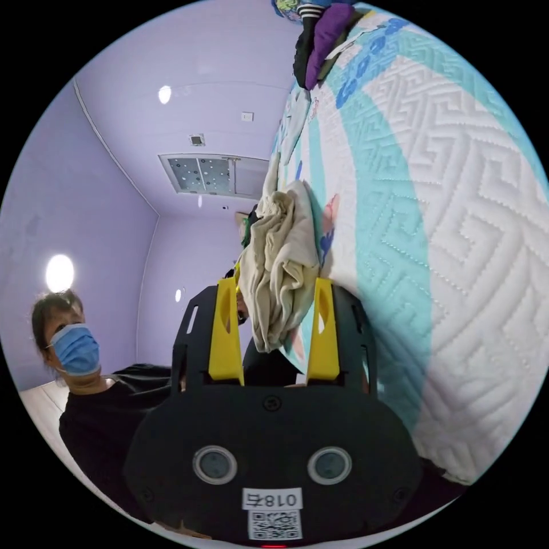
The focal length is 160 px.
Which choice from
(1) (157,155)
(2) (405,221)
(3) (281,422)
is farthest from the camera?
(1) (157,155)

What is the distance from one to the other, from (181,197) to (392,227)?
3.188 m

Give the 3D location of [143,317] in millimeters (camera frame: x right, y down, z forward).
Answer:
(-2711, 752, 2588)

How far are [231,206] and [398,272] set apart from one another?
2996mm

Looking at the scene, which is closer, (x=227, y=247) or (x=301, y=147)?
(x=301, y=147)

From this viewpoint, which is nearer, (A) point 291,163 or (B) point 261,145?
(A) point 291,163

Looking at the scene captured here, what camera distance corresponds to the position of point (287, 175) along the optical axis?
0.527 meters

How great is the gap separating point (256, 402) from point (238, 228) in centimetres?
334.4

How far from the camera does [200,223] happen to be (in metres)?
3.026

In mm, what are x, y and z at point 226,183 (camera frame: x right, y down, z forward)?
(-729, -1406, 2055)

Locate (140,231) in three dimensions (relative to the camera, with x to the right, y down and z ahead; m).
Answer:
(-2.659, -0.952, 2.400)

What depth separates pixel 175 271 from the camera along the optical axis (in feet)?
9.398

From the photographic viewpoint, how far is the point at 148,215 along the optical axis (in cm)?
255.6

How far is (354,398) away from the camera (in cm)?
4.5

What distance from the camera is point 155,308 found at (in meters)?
2.674

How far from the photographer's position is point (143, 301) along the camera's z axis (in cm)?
263.5

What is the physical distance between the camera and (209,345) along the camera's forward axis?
69 millimetres

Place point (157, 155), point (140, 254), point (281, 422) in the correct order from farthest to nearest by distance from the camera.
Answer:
point (140, 254) → point (157, 155) → point (281, 422)

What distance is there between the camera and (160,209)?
105.63 inches

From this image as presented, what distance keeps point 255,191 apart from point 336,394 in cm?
258.5

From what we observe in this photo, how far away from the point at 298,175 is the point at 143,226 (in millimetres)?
3534

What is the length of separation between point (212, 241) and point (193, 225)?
571 millimetres
